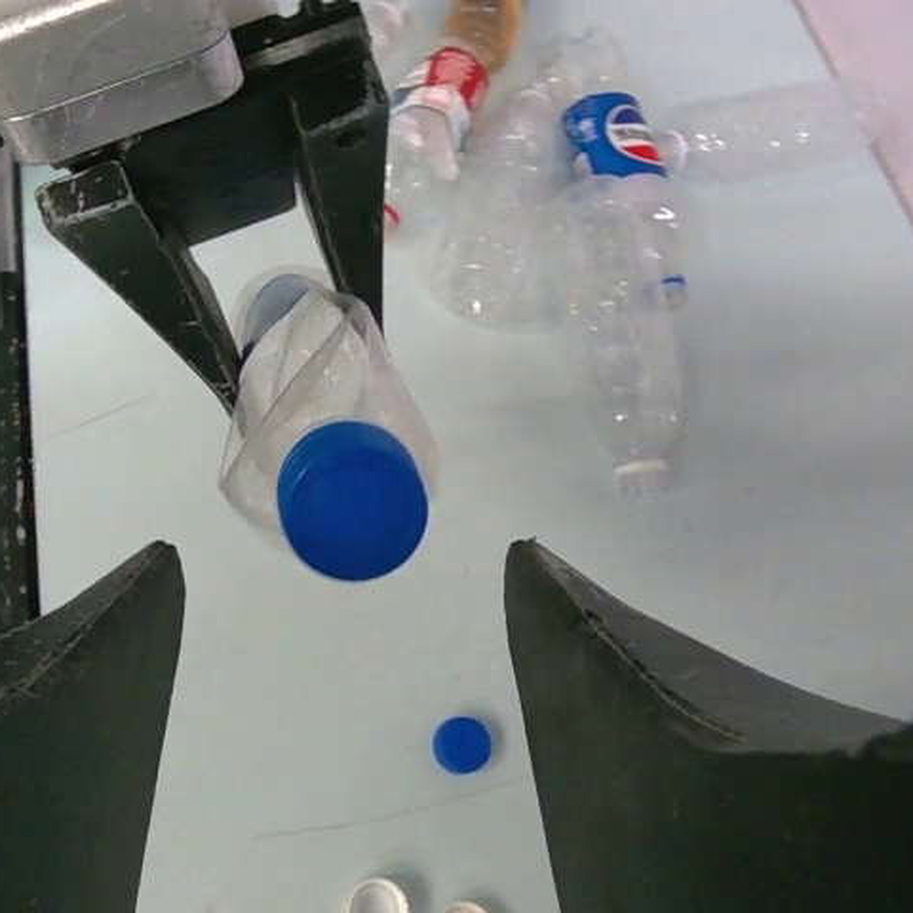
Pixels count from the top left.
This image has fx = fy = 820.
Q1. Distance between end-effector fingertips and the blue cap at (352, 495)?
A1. 1.2 cm

